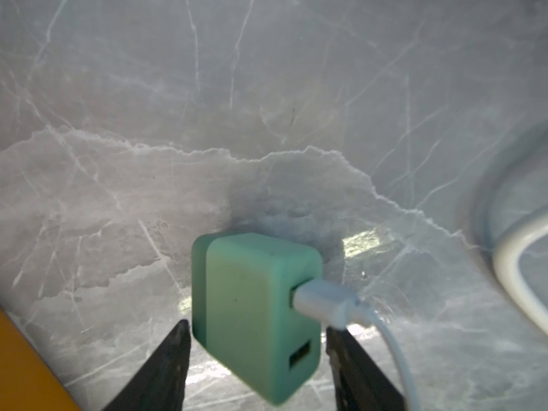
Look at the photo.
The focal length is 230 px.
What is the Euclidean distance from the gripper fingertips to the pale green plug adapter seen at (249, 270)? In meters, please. 0.036
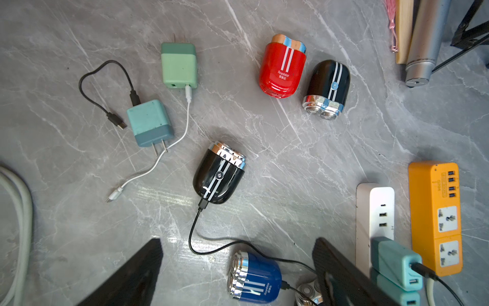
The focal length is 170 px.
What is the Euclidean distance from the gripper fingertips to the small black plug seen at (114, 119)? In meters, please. 0.219
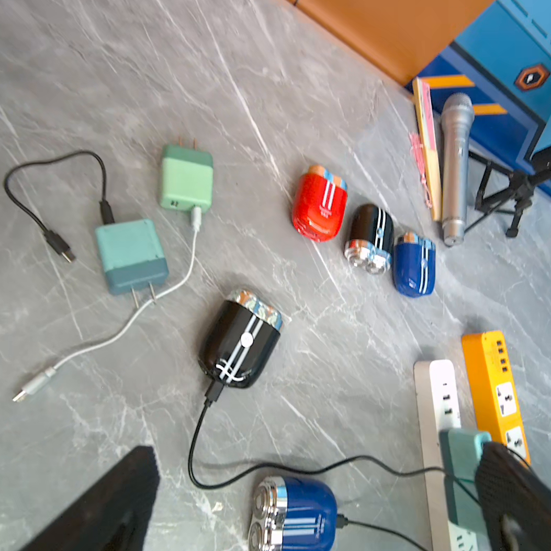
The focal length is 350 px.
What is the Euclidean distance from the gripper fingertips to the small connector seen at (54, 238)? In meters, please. 0.254
